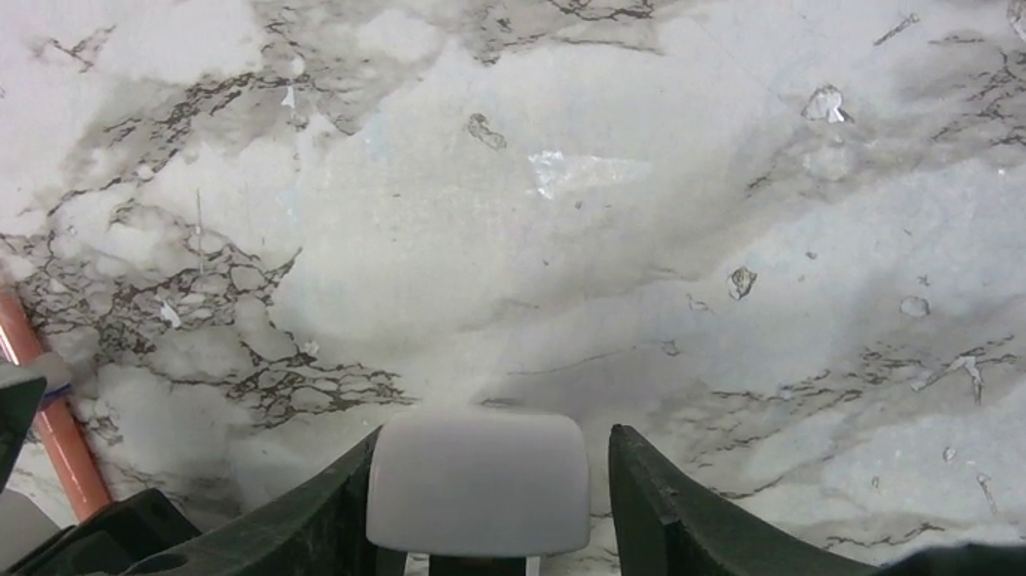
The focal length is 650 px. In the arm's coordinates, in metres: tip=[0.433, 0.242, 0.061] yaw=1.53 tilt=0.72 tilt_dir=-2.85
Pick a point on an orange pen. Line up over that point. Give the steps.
Orange pen: at (60, 434)
Where the gripper would land: (509, 439)
Gap right in the picture ~ -0.186 m
Gap up in the picture ~ -0.025 m
Picture right, in the arm's axes = (cos(yaw), sin(yaw)) = (cos(1.53), sin(1.53)) = (0.041, 0.999)
Picture up, in the arm's axes = (-sin(yaw), cos(yaw)) = (-0.999, 0.041)
Move = gap right * picture right + gap up * picture up = -0.186 * (0.041, 0.999) + (-0.025) * (-0.999, 0.041) = (0.017, -0.187) m
New position = tip + move = (0.433, 0.242) + (0.017, -0.187) = (0.450, 0.055) m
Distance to move = sqrt(0.017**2 + (-0.187)**2) = 0.188 m
Lined up before the move (within 0.02 m)? 0.188 >= 0.02, so no
